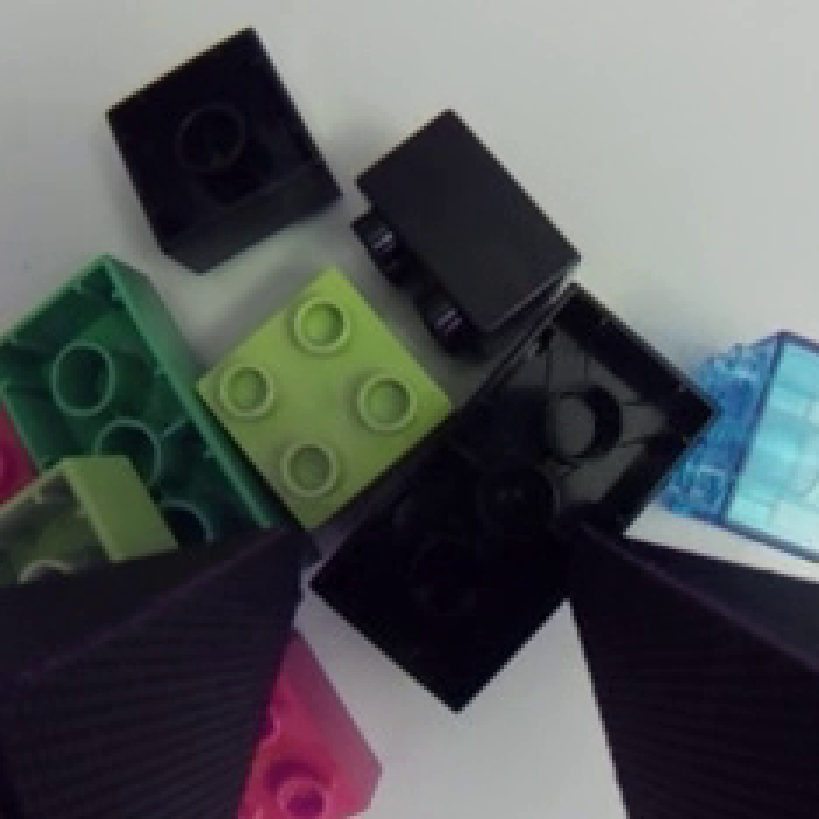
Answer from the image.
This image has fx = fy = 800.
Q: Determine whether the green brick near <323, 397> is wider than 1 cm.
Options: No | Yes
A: Yes
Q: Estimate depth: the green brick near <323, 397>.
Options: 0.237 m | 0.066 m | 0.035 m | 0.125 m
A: 0.125 m
